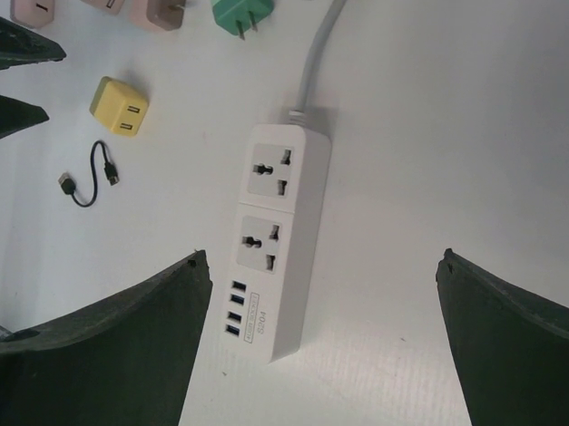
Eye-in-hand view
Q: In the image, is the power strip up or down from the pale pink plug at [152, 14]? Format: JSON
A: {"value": "down"}
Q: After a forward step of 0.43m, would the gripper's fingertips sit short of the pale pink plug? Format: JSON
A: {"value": false}
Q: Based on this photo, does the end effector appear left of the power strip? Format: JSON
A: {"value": false}
